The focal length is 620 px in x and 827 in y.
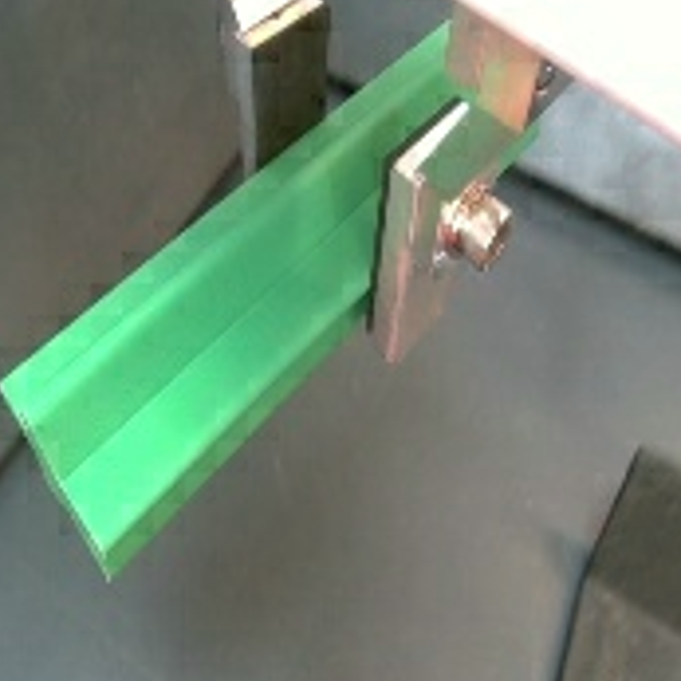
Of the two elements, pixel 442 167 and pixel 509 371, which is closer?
pixel 442 167

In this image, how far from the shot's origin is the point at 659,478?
21.9cm

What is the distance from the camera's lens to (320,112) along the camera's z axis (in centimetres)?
16.3

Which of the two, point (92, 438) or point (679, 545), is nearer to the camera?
point (92, 438)

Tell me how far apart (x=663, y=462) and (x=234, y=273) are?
0.166 meters

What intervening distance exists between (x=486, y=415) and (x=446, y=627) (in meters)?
0.074

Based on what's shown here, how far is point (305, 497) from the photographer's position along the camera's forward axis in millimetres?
240

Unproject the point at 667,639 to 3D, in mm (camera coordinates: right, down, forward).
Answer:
(115, 79, 220)

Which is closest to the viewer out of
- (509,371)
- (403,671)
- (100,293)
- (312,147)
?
(312,147)

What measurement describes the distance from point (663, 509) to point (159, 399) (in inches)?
7.11

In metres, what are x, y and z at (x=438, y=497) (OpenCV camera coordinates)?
(0.039, 0.047, 0.246)

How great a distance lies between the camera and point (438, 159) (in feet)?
0.402

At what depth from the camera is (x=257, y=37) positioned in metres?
0.141

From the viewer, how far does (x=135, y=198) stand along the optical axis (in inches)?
10.78

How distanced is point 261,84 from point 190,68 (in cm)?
17.2

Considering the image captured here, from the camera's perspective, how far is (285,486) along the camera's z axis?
242mm

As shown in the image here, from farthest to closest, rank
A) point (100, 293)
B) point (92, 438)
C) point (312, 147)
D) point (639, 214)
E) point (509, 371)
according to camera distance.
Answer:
point (639, 214), point (509, 371), point (100, 293), point (312, 147), point (92, 438)

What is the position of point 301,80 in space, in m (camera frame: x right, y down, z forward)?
(-0.010, -0.048, 0.154)

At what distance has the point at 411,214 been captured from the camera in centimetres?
12.2

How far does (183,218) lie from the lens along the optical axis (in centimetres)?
29.2

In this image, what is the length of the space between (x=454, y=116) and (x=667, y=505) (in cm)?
15.1

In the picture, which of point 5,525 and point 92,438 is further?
point 5,525

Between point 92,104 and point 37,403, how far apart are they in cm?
18.4
